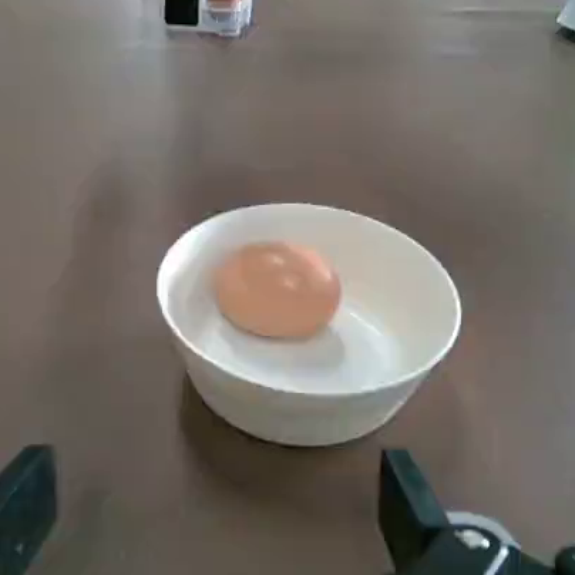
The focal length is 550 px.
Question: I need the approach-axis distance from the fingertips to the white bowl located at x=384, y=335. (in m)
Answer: 0.103 m

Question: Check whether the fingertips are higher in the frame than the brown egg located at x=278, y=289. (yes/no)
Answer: No

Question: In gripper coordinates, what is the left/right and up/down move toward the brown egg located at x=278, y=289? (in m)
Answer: 0.019 m to the right, 0.034 m up

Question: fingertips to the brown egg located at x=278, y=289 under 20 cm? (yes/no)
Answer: Yes

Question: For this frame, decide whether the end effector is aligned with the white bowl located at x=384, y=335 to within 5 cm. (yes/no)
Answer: No

